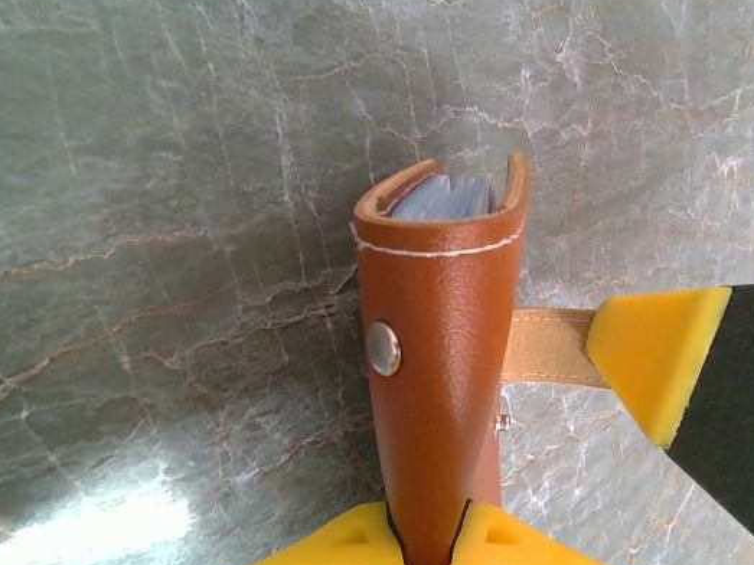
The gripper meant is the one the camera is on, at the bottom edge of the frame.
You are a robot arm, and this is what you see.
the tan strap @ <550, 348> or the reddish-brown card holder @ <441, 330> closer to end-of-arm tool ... reddish-brown card holder
